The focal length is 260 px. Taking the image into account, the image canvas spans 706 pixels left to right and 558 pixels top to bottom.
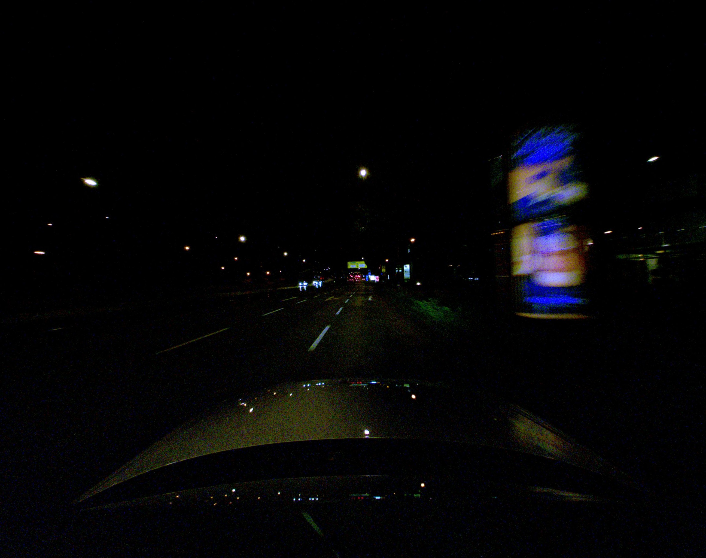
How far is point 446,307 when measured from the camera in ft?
29.5

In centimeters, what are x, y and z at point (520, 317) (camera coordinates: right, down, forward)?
(302, 72, 490)

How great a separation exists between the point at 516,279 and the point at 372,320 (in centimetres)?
579

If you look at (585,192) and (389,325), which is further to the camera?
(389,325)

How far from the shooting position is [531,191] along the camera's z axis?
4777mm

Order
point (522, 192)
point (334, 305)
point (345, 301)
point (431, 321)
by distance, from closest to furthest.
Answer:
point (522, 192) → point (431, 321) → point (334, 305) → point (345, 301)

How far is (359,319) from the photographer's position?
10.2m

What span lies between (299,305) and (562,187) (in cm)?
1425

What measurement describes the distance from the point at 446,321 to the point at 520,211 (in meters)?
4.05

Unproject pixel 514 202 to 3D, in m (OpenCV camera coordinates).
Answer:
(2.96, -1.39, 4.99)

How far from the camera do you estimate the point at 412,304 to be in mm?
13810

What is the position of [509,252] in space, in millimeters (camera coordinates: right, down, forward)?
(2942, -470, 5123)

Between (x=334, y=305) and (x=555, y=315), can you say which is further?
(x=334, y=305)

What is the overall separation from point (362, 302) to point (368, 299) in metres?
2.72

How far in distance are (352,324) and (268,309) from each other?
6.54m

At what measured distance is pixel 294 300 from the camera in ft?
65.0

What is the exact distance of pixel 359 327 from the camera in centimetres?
843

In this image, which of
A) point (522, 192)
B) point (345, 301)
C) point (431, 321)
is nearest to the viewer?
point (522, 192)

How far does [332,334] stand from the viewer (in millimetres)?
7512

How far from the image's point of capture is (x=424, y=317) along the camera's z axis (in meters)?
9.55

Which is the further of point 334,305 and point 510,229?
point 334,305

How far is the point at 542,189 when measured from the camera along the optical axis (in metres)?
4.69

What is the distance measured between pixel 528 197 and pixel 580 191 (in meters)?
0.86
